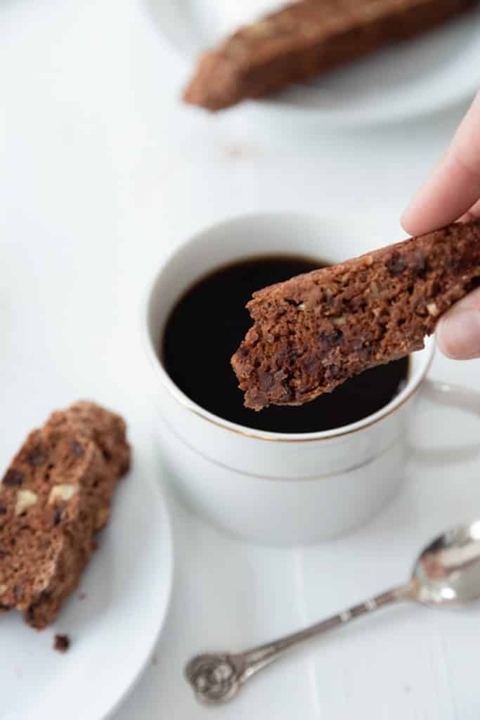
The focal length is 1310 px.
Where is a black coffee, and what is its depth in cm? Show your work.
Position in the image: (224, 332)
Endpoints: (173, 310), (369, 414)
Size in the image = √((369 − 173)² + (414 − 310)²) = 222 px
Real size ≈ 6.6 cm
Depth = focal length × real size / size in the image = 1310 × 6.6 / 222 = 38.9 cm
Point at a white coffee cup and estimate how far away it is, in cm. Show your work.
Position in the image: (260, 458)
Endpoints: (216, 226), (311, 539)
Size in the image = √((311 − 216)² + (539 − 226)²) = 327 px
Real size ≈ 9.4 cm
Depth = focal length × real size / size in the image = 1310 × 9.4 / 327 = 37.7 cm
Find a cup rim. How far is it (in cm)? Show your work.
Position in the image: (244, 428)
Endpoints: (143, 303), (378, 422)
Size in the image = √((378 − 143)² + (422 − 303)²) = 263 px
Real size ≈ 7.2 cm
Depth = focal length × real size / size in the image = 1310 × 7.2 / 263 = 35.9 cm
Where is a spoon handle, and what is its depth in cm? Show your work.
Position in the image: (245, 664)
Endpoints: (193, 686), (412, 587)
Size in the image = √((412 − 193)² + (686 − 587)²) = 240 px
Real size ≈ 6.8 cm
Depth = focal length × real size / size in the image = 1310 × 6.8 / 240 = 37.1 cm
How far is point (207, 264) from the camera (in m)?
0.398
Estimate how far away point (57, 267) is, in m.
0.459
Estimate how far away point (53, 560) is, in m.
0.365
